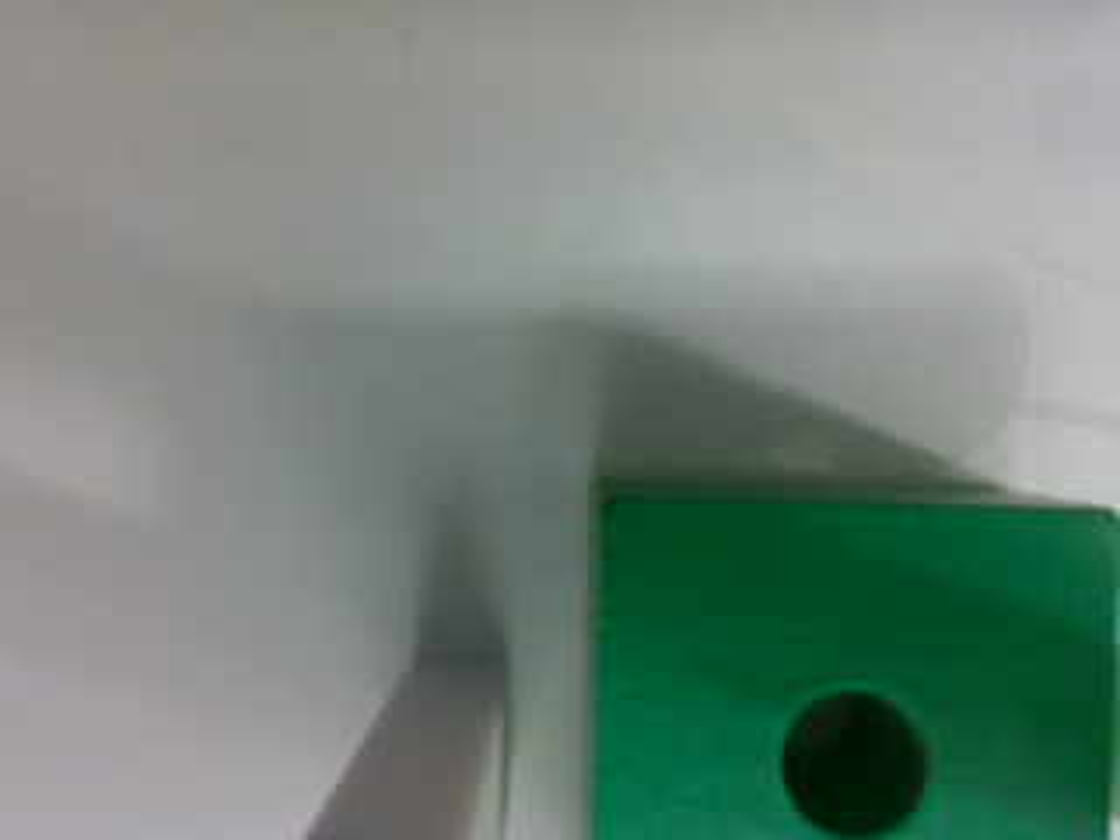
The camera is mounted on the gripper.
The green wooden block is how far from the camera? 12.2 centimetres.
